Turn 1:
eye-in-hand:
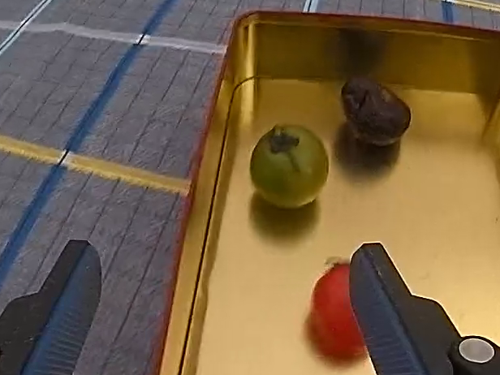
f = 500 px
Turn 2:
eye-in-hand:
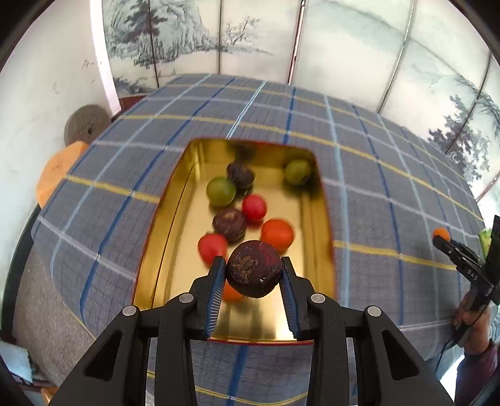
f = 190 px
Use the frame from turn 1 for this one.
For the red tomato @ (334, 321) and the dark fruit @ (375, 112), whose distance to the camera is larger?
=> The dark fruit is more distant.
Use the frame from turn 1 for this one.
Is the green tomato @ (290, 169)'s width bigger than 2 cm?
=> Yep.
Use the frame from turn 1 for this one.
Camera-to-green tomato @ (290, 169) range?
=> The camera is 20.6 cm from the green tomato @ (290, 169).
